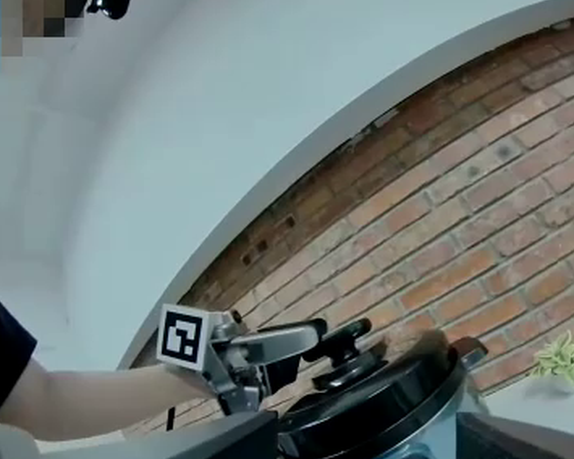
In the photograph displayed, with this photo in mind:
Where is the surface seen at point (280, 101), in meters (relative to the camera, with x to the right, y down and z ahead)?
(-0.027, -0.318, 0.616)

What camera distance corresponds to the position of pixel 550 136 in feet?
1.143

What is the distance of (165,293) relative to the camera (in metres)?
0.829

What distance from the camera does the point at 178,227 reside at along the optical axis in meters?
0.799

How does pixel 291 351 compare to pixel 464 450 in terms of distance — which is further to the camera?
pixel 291 351

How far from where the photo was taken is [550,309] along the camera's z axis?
28.6cm

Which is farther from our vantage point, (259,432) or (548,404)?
(548,404)

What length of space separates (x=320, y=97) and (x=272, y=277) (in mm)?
477

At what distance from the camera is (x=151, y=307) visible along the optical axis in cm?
87.5

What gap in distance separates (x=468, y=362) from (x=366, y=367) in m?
0.112

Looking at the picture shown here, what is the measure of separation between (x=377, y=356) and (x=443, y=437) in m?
0.121

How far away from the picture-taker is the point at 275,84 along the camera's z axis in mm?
641

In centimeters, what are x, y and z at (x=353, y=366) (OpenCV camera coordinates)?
(6.8, 15.1, 23.6)

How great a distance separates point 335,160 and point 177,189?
20.41 inches

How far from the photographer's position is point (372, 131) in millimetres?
606

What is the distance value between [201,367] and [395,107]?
0.678m

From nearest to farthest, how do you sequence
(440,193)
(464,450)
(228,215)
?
(464,450)
(440,193)
(228,215)

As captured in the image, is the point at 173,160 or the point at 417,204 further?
the point at 173,160

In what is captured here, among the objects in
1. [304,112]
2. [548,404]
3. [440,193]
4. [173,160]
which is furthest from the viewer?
[173,160]

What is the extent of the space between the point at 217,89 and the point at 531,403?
1.141 m

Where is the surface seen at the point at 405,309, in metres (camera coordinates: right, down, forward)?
(0.256, 0.171, 0.474)

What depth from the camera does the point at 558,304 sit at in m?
0.277

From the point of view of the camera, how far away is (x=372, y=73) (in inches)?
18.88
